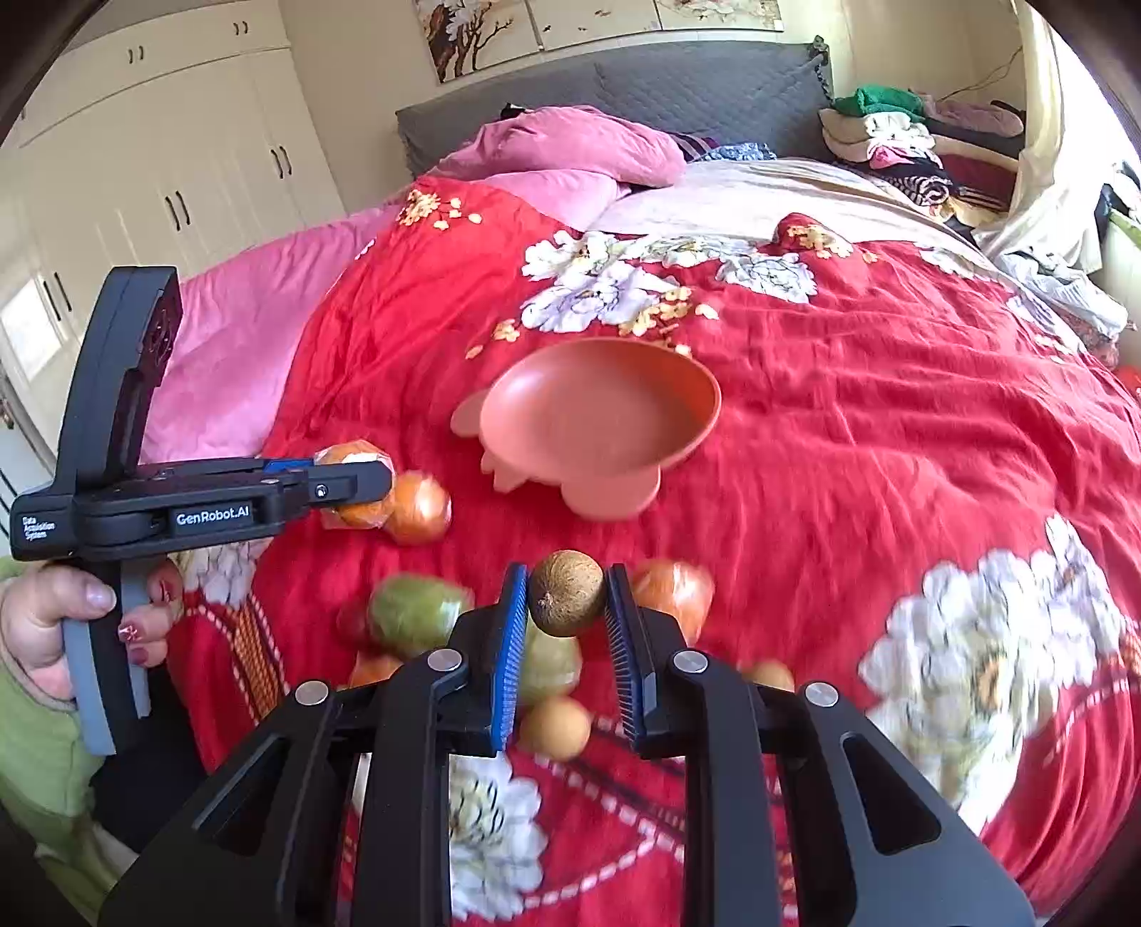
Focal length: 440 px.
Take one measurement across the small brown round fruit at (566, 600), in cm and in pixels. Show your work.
Physical size ≈ 2.4 cm
Endpoints: (566, 550), (566, 637)
Apparent size = 637 - 550 = 87 px
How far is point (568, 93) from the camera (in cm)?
144.6
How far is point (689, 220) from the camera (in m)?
0.638
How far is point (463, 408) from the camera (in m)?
0.290
